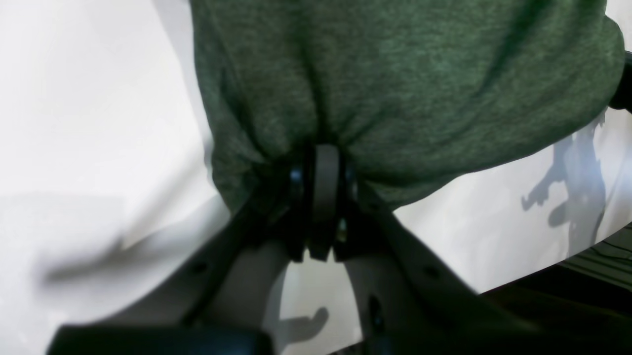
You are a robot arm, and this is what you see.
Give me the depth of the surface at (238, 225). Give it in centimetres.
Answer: 7.6cm.
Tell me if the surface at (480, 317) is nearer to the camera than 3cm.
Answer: No.
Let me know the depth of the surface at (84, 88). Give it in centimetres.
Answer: 9.8cm.
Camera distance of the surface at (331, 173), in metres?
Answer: 0.094m.
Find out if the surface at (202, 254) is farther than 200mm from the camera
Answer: No.
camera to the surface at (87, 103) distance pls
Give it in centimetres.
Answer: 9.9cm.
